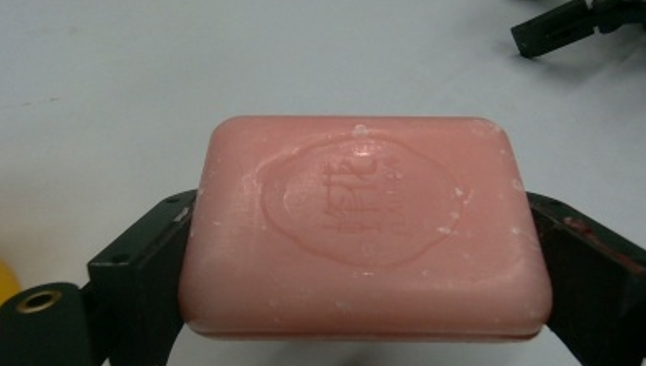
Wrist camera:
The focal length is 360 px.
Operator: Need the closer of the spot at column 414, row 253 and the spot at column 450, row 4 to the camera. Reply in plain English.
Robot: Looking at the spot at column 414, row 253 and the spot at column 450, row 4, the camera sits closer to the spot at column 414, row 253.
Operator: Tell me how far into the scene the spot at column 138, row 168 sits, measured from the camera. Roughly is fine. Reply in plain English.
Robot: The distance between the lens and the spot at column 138, row 168 is 18 centimeters.
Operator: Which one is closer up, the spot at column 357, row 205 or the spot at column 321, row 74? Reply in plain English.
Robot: Looking at the spot at column 357, row 205 and the spot at column 321, row 74, what sits nearer the lens is the spot at column 357, row 205.
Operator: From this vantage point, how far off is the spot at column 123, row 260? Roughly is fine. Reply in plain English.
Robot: The spot at column 123, row 260 lies at roughly 6 centimeters from the camera.
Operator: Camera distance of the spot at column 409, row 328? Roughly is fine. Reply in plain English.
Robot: In this image, the depth of the spot at column 409, row 328 is roughly 6 centimeters.
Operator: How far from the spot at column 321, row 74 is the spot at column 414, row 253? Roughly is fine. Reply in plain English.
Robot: Measured in 3D, the distance from the spot at column 414, row 253 to the spot at column 321, row 74 is 18 centimeters.
